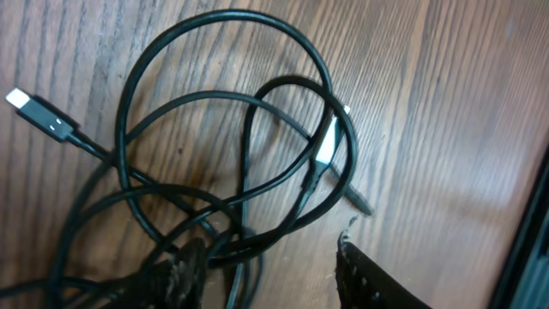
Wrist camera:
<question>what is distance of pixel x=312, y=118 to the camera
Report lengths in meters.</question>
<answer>approx. 0.19 m</answer>
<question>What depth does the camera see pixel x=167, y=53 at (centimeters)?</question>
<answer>approx. 15 cm</answer>
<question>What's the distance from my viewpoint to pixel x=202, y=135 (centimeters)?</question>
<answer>approx. 16 cm</answer>
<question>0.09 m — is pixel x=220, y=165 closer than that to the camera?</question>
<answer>no</answer>
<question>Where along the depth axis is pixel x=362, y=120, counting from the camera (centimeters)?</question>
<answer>approx. 20 cm</answer>
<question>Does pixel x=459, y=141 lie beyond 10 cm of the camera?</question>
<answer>yes</answer>
